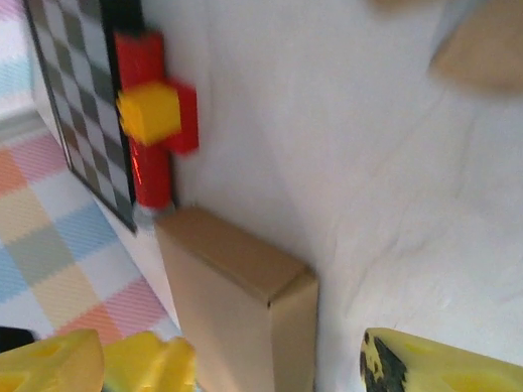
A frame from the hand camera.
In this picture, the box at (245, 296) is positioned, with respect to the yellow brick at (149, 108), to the right.
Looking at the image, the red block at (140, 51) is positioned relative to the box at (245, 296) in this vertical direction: up.
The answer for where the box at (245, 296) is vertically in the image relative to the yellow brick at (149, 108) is down.
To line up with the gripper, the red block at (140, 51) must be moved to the right in this image.
